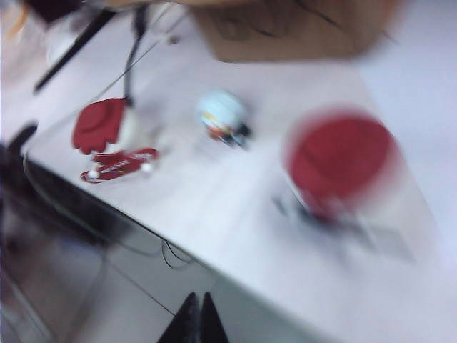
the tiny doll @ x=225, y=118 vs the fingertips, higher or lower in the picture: Higher.
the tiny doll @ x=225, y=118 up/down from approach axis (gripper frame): Down 2.7 centimeters.
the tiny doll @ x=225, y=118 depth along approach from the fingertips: 20.1 centimeters.
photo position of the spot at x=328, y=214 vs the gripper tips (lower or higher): Higher.
